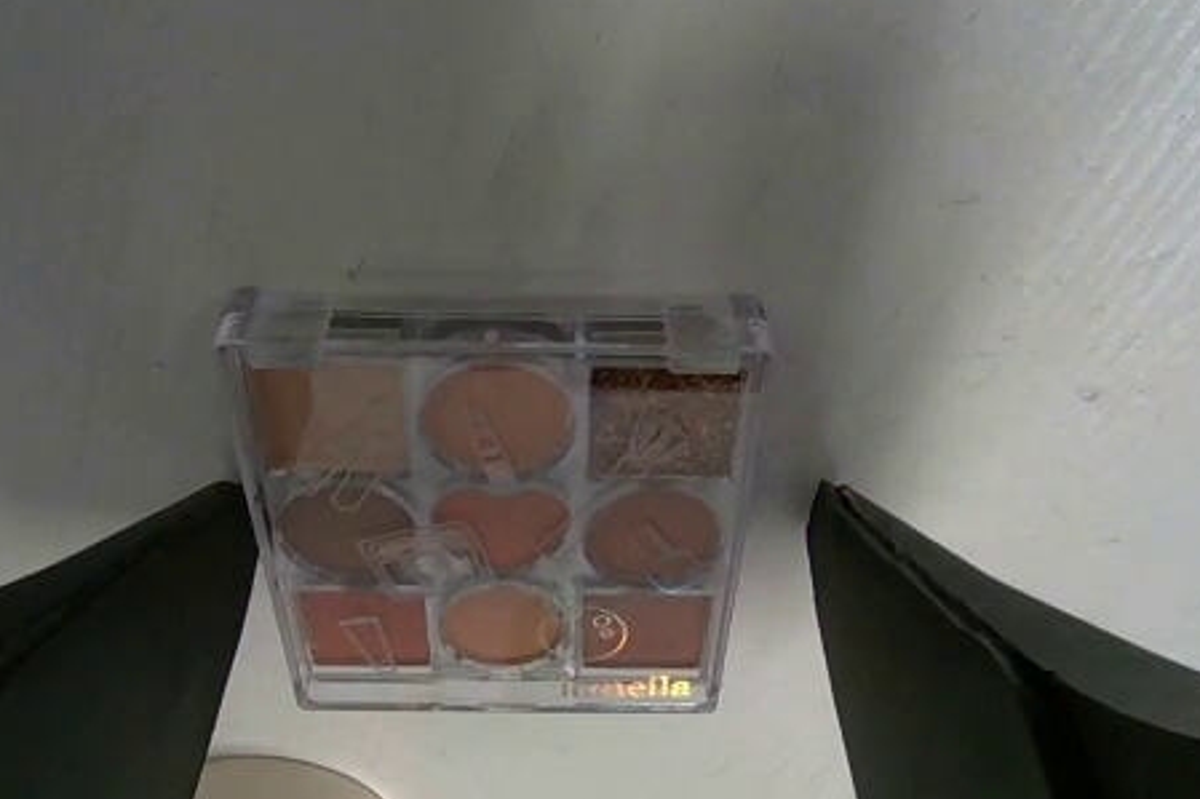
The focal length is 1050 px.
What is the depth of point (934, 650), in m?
0.10
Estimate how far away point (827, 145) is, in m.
0.11
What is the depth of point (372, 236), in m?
0.12
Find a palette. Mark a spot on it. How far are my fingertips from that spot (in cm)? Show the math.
Where the fingertips would meet: at (531, 504), depth: about 14.9 cm
Palette: at (501, 485), depth: about 14.1 cm
Forward = object depth - fingertip depth = 14.1 - 14.9 = -0.8 cm
Right of the fingertips: about -0.4 cm
Down from the fingertips: about -0.3 cm
Total distance = sqrt(forward^2 + right^2 + down^2) = sqrt((-0.8)^2 + (-0.4)^2 + (-0.3)^2) = 0.9 cm
